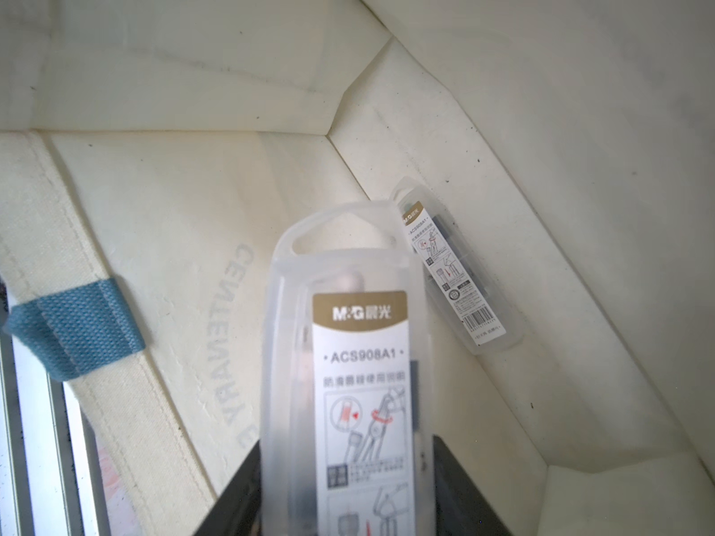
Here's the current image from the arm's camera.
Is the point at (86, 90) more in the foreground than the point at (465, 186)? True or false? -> True.
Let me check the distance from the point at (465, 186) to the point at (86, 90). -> Around 25.7 cm.
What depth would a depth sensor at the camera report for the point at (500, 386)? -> Around 28.0 cm.
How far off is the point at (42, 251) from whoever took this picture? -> Around 9.5 cm.
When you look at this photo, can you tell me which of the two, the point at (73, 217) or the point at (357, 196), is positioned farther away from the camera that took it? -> The point at (357, 196).
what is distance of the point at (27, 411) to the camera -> Around 20.7 cm.
